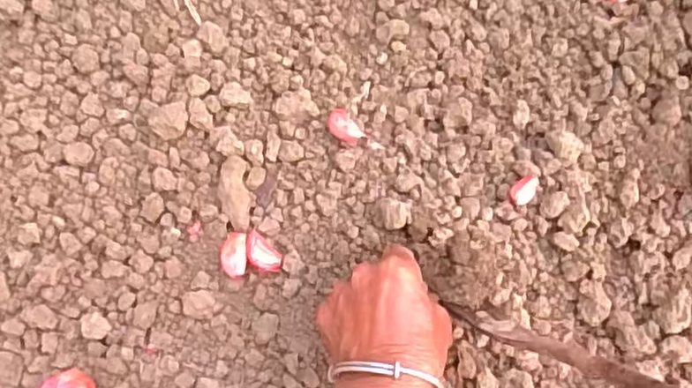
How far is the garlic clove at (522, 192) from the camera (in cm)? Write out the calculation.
Endpoints: (512, 202), (537, 177)
Actual span: about 2.7 cm
Apparent span = sqrt((537 - 512)^2 + (202 - 177)^2) = 35 px
Focal length: about 650 px
Distance from the camera = focal length * actual span / apparent span = 650 * 2.7 / 35 = 50.1 cm
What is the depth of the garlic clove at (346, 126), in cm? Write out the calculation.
Endpoints: (330, 112), (356, 144)
Actual span: about 3.1 cm
Apparent span = sqrt((356 - 330)^2 + (144 - 112)^2) = 41 px
Distance from the camera = focal length * actual span / apparent span = 650 * 3.1 / 41 = 49.1 cm
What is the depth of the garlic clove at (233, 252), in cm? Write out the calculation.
Endpoints: (233, 231), (233, 278)
Actual span: about 3.3 cm
Apparent span = 278 - 231 = 47 px
Distance from the camera = focal length * actual span / apparent span = 650 * 3.3 / 47 = 45.6 cm
